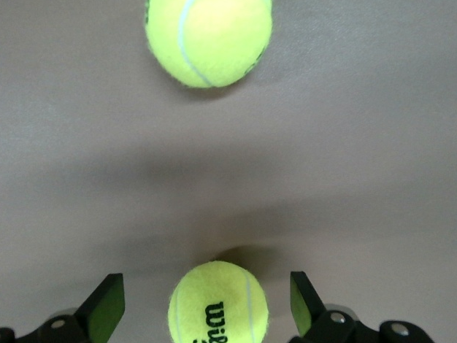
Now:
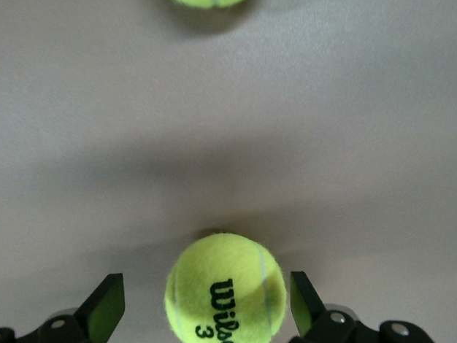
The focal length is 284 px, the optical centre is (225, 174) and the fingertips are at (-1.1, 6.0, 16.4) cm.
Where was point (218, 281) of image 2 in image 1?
[212, 304]
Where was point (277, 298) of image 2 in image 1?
[259, 317]
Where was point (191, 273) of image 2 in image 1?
[190, 297]
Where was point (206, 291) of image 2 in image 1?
[202, 312]
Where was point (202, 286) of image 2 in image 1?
[198, 308]
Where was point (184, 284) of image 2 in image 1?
[184, 306]
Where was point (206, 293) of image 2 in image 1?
[201, 313]
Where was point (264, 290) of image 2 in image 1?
[248, 311]
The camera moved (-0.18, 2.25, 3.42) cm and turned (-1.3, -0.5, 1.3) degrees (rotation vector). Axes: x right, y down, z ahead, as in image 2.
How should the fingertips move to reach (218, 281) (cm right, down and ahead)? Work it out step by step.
Match in image 1: (212, 304)
Lens distortion: small
Without the rotation = (212, 304) rotated by (1.3, 0.5, -1.3) degrees = (217, 296)
Parallax in y = 296 - 281 = 15 px
Pixels from centre = 296 - 174 = 122 px
Depth = (focal length * move down - pixels from centre * move ahead) / parallax = (284 * 2.25 - 122 * 3.42) / 15 = (639 - 417.24) / 15 = 221.76 / 15 = 14.8 cm
Right of the camera = (x - centre x) * depth / focal length = (218 - 225) * 14.8 / 284 = -0.4 cm
Down from the camera = (y - centre y) * depth / focal length = (281 - 174) * 14.8 / 284 = 5.6 cm
Offset = (right, down, depth) - fingertips = (-0.4, 5.6, 14.8) - (-1.1, 6.0, 16.4) = (0.7, -0.4, -1.6) cm
If I closed now, would that point be between the fingertips? yes
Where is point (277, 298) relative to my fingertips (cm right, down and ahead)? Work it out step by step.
Match in image 1: (259, 317)
Lens distortion: small
Without the rotation = (259, 317) rotated by (1.3, 0.5, -1.3) degrees = (264, 308)
Parallax in x = 264 - 277 = -13 px
Pixels from centre = 264 - 225 = 39 px
Depth = (focal length * move right - pixels from centre * move ahead) / parallax = (284 * (-0.18) - 39 * 3.42) / (-13) = (-51.12 - 133.38) / (-13) = -184.5 / (-13) = 14.2 cm
Right of the camera = (x - centre x) * depth / focal length = (277 - 225) * 14.2 / 284 = 2.6 cm
Down from the camera = (y - centre y) * depth / focal length = (298 - 174) * 14.2 / 284 = 6.2 cm
Offset = (right, down, depth) - fingertips = (2.6, 6.2, 14.2) - (-1.1, 6.0, 16.4) = (3.7, 0.2, -2.2) cm
If I closed now, would that point be between the fingertips? maybe
